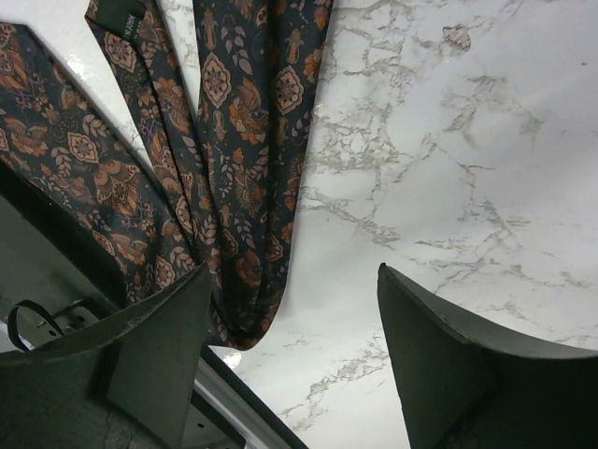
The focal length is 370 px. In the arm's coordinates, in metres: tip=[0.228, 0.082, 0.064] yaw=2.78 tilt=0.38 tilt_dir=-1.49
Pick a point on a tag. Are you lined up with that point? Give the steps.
Tag: pixel (129, 28)
Where the gripper would land: (310, 210)
Offset right in the image ≈ -0.082 m
Offset up in the image ≈ 0.088 m
Image right, in the arm's axes = (cos(yaw), sin(yaw)) = (cos(2.78), sin(2.78)) = (-0.935, 0.354)
Image up, in the arm's axes = (-sin(yaw), cos(yaw)) = (-0.354, -0.935)
Move = offset right × image right + offset up × image up = -0.082 × (-0.935, 0.354) + 0.088 × (-0.354, -0.935) = (0.046, -0.111) m
Target = tip + move = (0.228, 0.082) + (0.046, -0.111) = (0.274, -0.029) m
Distance to move = √(0.046² + (-0.111)²) = 0.120 m
Lined up (within 0.02 m)? 0.120 ≥ 0.02, so no
